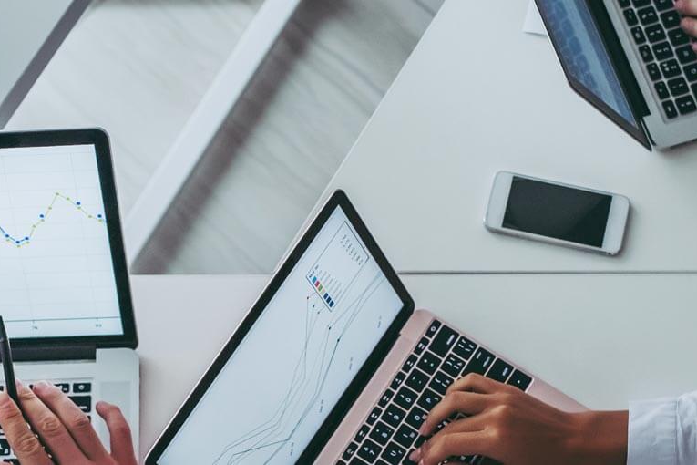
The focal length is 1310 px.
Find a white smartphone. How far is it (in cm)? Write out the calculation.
Location: (556, 213)
Endpoints: (491, 200), (625, 227)
Apparent size = √((625 − 491)² + (227 − 200)²) = 137 px
Actual size ≈ 12.9 cm
Distance = focal length × actual size / apparent size = 1310 × 12.9 / 137 = 123.4 cm
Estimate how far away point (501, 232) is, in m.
1.248
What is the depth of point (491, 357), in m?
1.206
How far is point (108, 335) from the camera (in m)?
1.188
